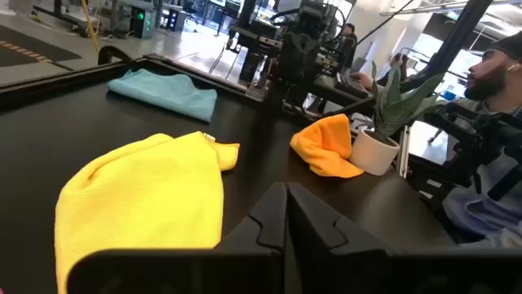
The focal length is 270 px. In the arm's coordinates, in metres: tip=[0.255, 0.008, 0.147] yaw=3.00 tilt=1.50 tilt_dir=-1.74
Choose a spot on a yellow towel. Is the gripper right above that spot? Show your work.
Yellow towel: at (140, 201)
Spot straight below the gripper: below the picture
Error right in the picture: about -0.098 m
Error up in the picture: about 0.145 m
Picture right, in the arm's axes = (cos(yaw), sin(yaw)) = (cos(3.00), sin(3.00)) = (-0.990, 0.141)
Picture up, in the arm's axes = (-sin(yaw), cos(yaw)) = (-0.141, -0.990)
Move = error right * picture right + error up * picture up = -0.098 * (-0.990, 0.141) + 0.145 * (-0.141, -0.990) = (0.077, -0.157) m
New position = tip + move = (0.255, 0.008) + (0.077, -0.157) = (0.332, -0.149) m
Distance to move = sqrt(0.077^2 + (-0.157)^2) = 0.175 m
Lined up (within 0.02 m)? 0.175 >= 0.02, so no
